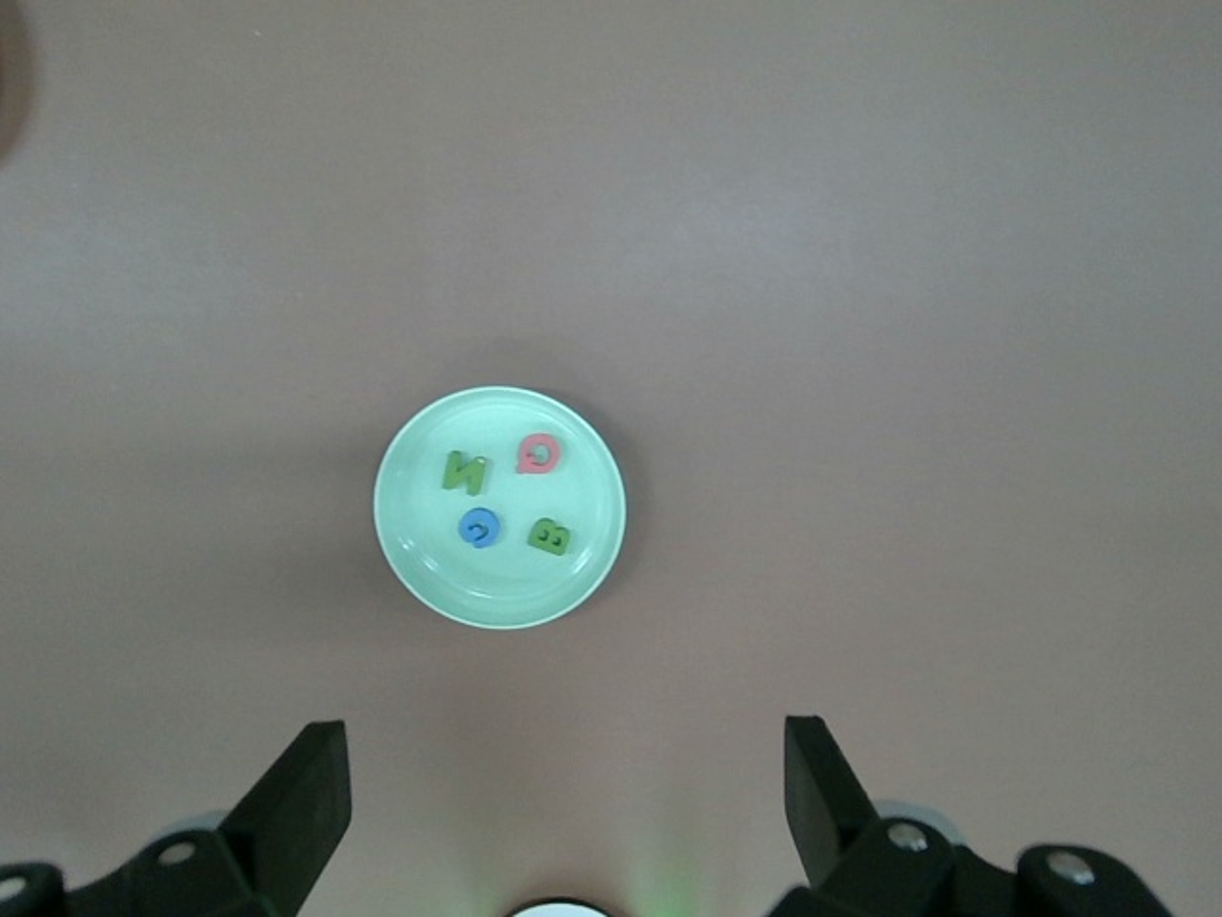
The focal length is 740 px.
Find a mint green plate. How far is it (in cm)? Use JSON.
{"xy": [562, 516], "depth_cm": 60.5}
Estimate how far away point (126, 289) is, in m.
0.577
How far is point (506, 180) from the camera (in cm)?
56.2
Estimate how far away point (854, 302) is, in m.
0.578
